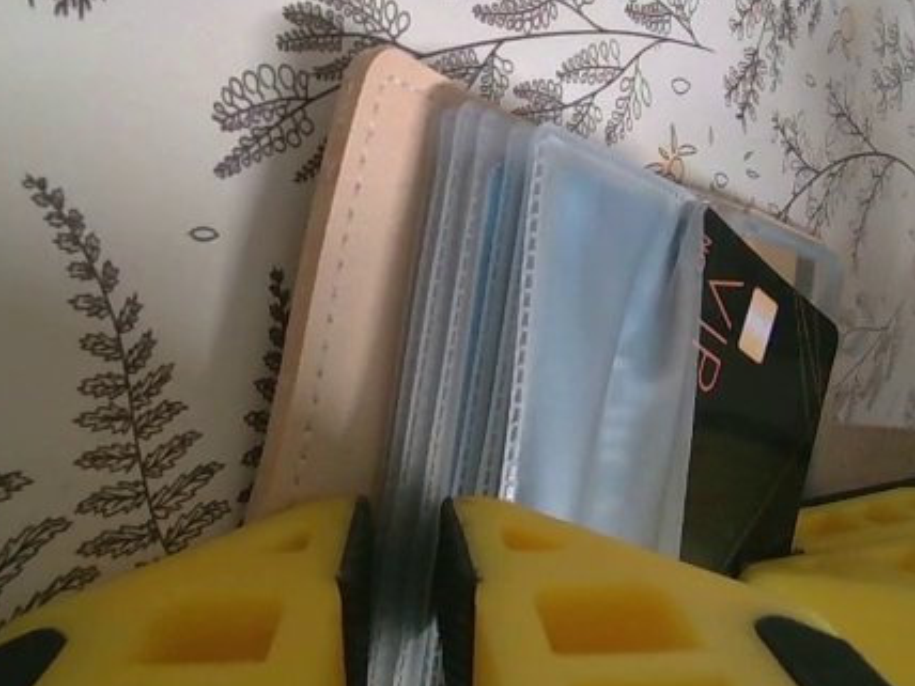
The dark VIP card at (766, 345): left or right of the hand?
right
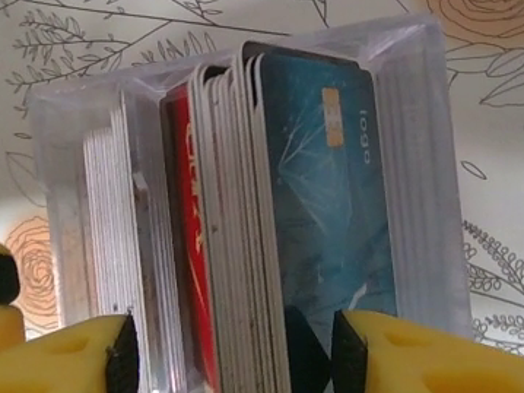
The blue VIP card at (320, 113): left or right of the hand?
right
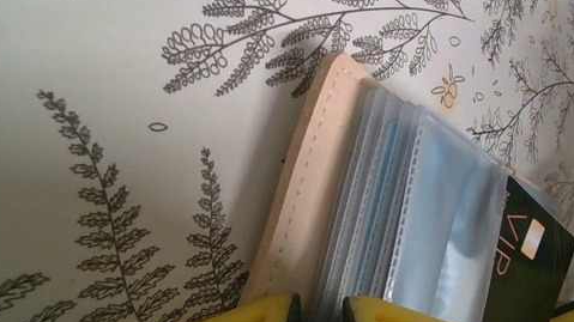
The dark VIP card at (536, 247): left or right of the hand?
right
